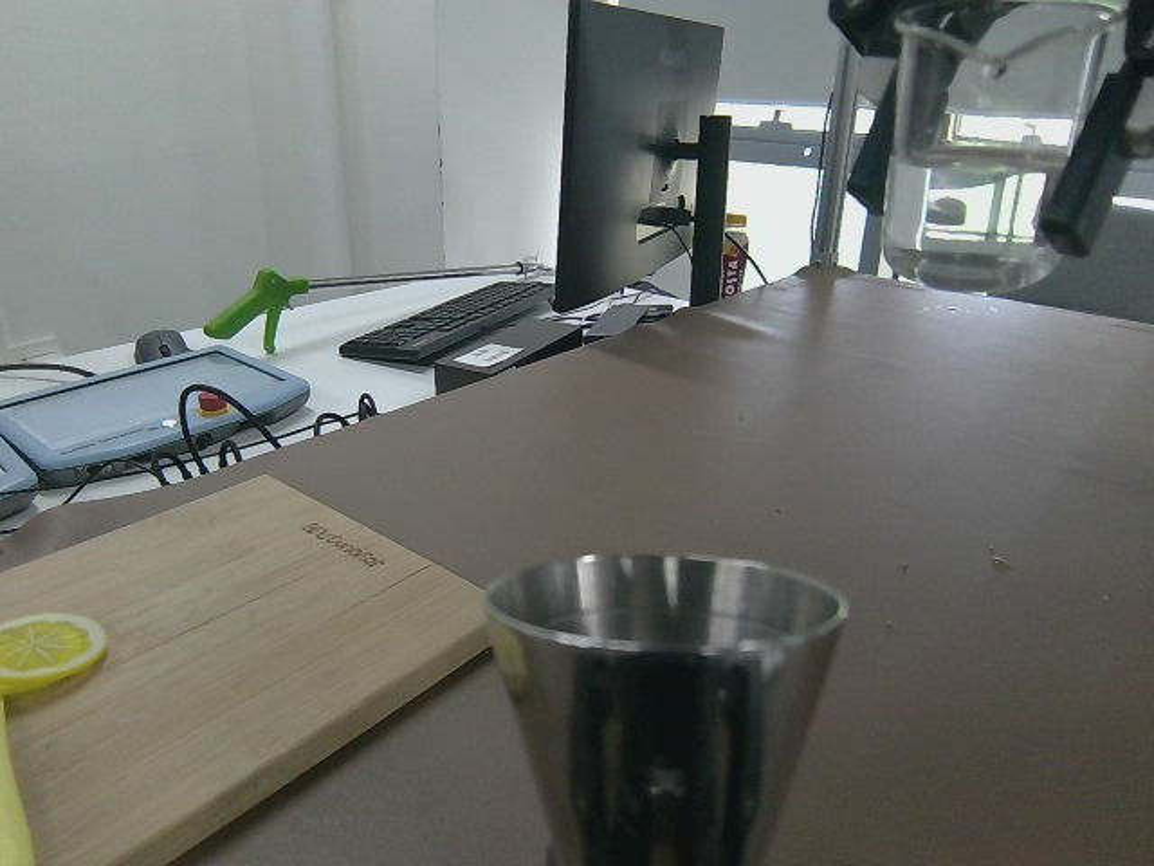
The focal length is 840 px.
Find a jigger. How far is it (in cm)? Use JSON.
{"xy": [662, 677], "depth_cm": 13.0}
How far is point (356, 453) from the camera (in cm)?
66.4
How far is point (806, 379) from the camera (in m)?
0.85
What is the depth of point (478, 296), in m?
1.44
